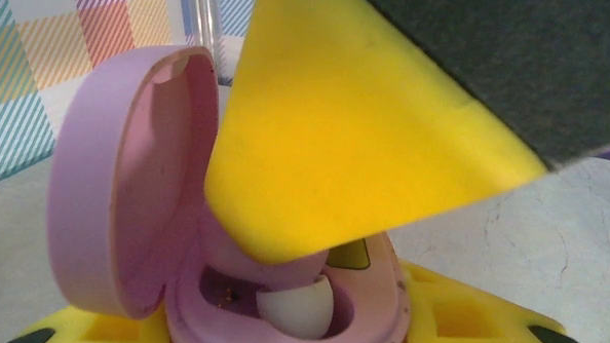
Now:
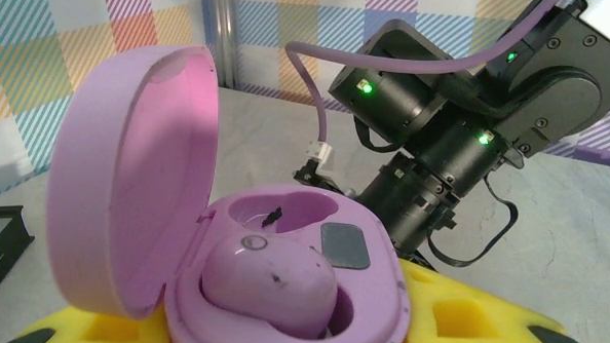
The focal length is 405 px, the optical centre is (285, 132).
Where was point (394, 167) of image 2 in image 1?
moved
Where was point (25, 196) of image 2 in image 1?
out of view
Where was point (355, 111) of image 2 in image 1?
moved
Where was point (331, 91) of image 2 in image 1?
moved
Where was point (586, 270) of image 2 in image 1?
[603, 278]
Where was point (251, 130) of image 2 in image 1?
hidden
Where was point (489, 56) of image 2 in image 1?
moved
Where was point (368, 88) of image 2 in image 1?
moved
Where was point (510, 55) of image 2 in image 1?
moved
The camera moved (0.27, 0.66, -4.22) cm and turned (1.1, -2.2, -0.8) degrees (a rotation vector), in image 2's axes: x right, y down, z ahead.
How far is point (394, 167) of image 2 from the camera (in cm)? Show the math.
Same point in image 1: it moved, so can't triangulate
Estimated depth ≈ 29.3 cm
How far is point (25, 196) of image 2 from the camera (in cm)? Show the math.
Same point in image 1: out of view, so can't triangulate
Estimated depth ≈ 49.1 cm
